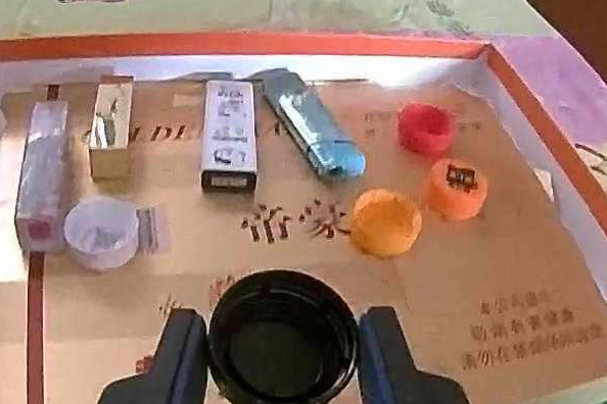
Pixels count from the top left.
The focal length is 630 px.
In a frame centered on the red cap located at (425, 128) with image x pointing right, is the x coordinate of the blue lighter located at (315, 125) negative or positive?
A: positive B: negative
B: negative
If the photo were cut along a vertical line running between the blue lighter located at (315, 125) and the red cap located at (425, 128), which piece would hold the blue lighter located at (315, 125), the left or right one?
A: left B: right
A: left
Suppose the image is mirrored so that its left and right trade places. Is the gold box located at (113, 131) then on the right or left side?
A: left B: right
B: right
